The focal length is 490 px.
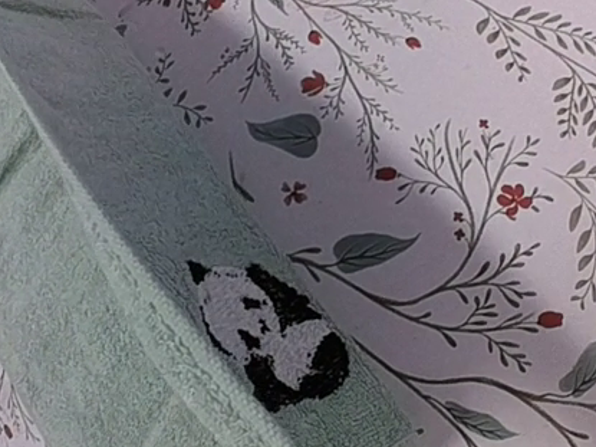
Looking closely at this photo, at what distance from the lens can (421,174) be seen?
0.611ft

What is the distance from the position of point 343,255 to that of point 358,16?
0.357 feet

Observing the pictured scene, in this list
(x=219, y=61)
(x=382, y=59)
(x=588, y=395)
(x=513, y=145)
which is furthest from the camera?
(x=219, y=61)

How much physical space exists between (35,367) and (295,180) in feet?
0.53

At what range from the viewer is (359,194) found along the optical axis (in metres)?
0.19

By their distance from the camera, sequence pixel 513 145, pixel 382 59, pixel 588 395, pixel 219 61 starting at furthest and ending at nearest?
pixel 219 61
pixel 382 59
pixel 513 145
pixel 588 395

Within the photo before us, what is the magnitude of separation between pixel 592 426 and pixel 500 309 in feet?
0.19

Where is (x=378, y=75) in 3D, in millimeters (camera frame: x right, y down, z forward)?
(34, -63, 200)

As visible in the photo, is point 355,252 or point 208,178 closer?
point 355,252

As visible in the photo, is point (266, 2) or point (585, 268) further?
point (266, 2)

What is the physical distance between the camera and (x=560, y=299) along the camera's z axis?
16.2 centimetres

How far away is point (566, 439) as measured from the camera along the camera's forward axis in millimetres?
150

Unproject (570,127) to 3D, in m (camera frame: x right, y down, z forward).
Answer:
(0.109, -0.040, 0.173)

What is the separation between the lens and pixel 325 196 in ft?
0.64

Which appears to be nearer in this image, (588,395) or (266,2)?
(588,395)

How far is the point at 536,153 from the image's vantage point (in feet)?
0.57

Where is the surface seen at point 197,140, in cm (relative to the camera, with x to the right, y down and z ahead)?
(-4.5, -3.8, 21.7)

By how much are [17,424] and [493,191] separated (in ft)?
0.84

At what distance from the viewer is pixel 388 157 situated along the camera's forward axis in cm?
19.1

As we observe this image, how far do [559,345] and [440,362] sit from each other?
0.150 ft

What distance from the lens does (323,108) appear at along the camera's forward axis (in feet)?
0.67

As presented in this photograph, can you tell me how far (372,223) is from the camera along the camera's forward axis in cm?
18.7

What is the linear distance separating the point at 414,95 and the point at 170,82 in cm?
11.7
